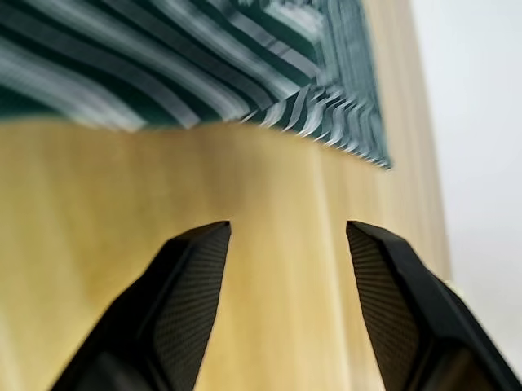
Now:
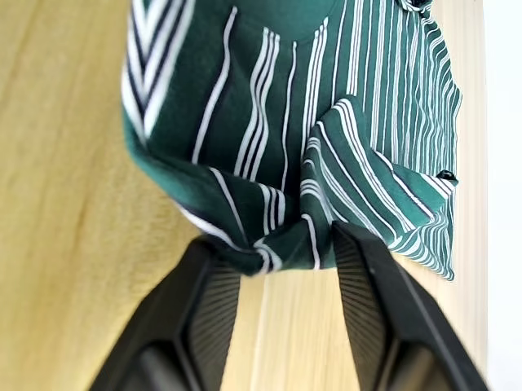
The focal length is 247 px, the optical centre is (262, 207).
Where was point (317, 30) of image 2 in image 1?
out of view
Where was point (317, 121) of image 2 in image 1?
out of view
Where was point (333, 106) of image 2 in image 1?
out of view
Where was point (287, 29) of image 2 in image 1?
out of view
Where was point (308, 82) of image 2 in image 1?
out of view
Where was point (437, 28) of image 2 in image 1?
out of view
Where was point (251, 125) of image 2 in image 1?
out of view
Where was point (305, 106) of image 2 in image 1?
out of view
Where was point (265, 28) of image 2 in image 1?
out of view
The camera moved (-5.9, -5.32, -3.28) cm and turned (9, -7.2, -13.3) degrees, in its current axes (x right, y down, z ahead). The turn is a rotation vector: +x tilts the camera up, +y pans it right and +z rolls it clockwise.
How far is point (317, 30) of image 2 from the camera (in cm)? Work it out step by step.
Same point in image 1: out of view, so can't triangulate
Estimated depth ≈ 14.9 cm
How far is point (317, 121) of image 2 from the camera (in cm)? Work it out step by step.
Same point in image 1: out of view, so can't triangulate
Estimated depth ≈ 14.9 cm
